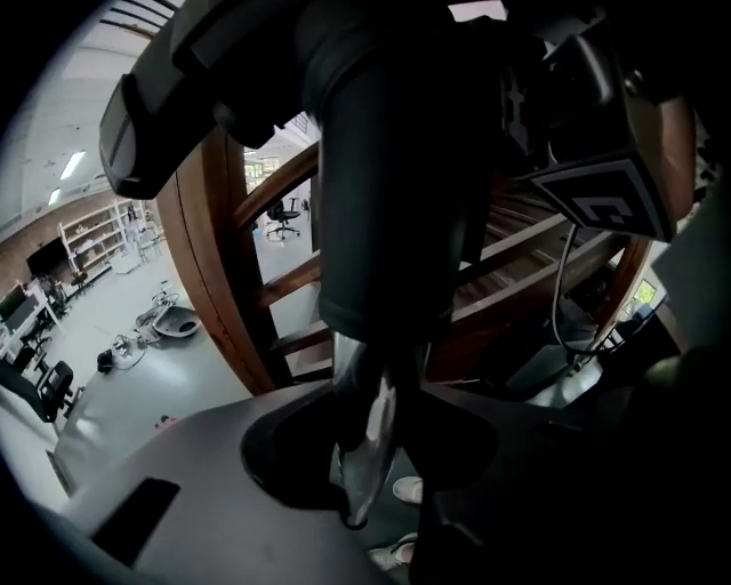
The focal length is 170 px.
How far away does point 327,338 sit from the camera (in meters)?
0.519

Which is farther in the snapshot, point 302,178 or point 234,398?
point 234,398

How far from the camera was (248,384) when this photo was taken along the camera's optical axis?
1.844 ft

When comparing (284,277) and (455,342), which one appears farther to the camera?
(455,342)

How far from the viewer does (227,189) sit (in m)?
0.272

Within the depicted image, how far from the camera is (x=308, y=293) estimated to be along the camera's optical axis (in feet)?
5.321

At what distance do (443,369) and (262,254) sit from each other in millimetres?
3292

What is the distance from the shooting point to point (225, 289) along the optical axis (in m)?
0.333

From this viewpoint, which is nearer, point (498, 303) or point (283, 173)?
point (283, 173)

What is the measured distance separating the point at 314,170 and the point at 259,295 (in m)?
0.332

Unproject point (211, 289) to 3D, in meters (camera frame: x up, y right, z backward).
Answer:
(0.012, -0.364, -0.328)

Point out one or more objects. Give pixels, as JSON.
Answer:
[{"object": "shiny metal wand", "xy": [369, 435]}]

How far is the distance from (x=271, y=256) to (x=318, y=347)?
2505 millimetres

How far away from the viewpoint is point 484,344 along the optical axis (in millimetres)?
720

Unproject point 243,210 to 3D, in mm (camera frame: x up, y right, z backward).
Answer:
(169, -245, -284)

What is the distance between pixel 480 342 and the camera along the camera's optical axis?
0.708 m

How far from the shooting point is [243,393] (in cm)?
77.6

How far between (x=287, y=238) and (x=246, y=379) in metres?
3.476
